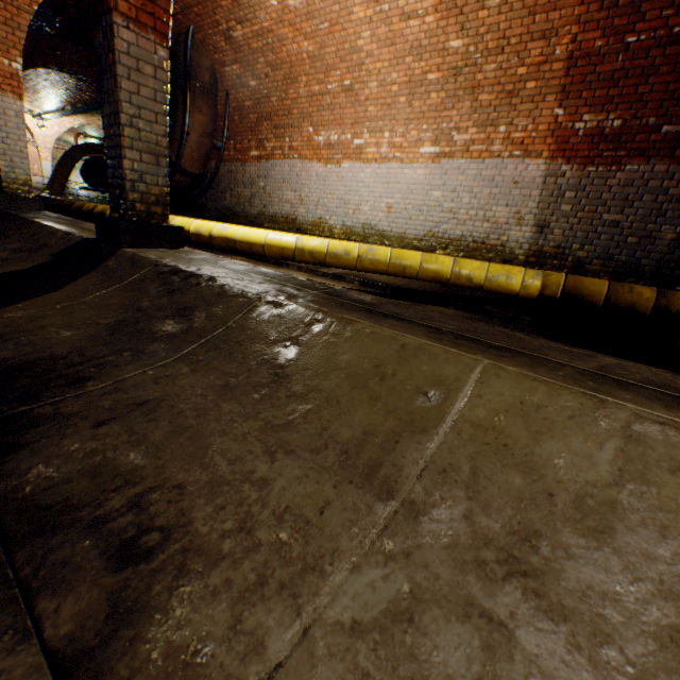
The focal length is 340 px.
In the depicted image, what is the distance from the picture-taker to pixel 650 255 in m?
4.76

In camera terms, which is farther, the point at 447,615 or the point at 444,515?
the point at 444,515

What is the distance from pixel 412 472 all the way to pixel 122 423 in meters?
1.02

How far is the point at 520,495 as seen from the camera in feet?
3.08

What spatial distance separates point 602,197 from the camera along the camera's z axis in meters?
4.95

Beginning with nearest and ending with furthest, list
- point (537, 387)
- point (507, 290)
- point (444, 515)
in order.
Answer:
point (444, 515)
point (537, 387)
point (507, 290)

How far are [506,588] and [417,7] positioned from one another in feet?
24.2

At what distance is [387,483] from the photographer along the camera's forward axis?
101cm

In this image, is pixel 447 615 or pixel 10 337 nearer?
pixel 447 615

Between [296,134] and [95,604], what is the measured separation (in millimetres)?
9153

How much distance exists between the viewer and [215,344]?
1718 millimetres

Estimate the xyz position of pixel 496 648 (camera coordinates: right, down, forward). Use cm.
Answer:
(31, 60, 66)

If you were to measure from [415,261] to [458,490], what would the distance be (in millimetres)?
4413

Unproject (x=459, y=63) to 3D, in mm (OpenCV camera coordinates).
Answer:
(1940, -4493, 5520)

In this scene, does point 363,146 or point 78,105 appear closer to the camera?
point 363,146

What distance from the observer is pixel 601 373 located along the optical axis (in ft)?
4.67

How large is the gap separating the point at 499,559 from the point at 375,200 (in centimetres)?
725

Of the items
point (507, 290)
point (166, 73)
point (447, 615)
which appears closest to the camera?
point (447, 615)

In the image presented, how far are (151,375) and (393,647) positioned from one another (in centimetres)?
135

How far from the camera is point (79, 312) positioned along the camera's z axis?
2152mm

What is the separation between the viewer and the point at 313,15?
618 centimetres

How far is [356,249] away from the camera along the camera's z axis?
5.10 m

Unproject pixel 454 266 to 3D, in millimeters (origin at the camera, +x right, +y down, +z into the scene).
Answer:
(1651, -1067, 4914)
